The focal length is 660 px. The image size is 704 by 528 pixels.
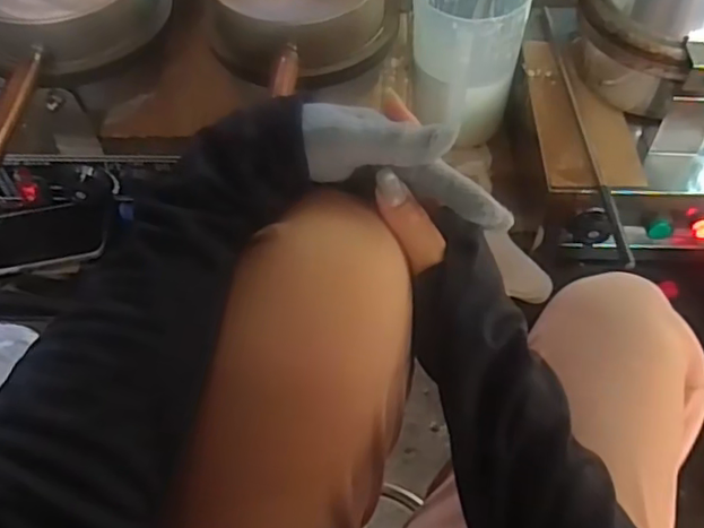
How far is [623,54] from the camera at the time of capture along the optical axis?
632 mm

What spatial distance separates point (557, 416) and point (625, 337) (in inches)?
7.04

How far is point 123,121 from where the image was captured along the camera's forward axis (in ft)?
2.450

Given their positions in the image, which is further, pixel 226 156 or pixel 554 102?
pixel 554 102

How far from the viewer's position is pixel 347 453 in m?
0.333

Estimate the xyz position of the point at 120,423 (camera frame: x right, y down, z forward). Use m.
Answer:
(-0.098, 0.067, 0.287)

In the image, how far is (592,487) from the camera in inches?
12.48

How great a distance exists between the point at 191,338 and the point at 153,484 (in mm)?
63

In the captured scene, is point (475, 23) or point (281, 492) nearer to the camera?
point (281, 492)

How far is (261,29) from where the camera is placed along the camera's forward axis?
0.605 metres

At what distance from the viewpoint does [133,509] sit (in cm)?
28.8

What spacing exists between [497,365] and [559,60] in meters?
0.528

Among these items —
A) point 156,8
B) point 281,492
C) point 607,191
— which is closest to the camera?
point 281,492

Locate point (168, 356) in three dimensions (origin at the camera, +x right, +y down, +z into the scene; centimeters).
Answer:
(-8.2, 4.1, 30.2)

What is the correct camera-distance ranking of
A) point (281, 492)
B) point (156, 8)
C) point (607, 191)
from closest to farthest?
point (281, 492) → point (607, 191) → point (156, 8)

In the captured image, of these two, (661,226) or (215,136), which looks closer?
(215,136)

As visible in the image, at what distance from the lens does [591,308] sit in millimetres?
487

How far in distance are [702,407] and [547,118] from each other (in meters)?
0.332

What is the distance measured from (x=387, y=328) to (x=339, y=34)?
0.369 metres

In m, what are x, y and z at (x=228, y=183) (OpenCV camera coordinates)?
(-0.060, -0.040, 0.319)

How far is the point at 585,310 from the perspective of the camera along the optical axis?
48.7 cm

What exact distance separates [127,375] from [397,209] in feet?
0.499

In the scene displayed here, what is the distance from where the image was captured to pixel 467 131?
0.777 meters
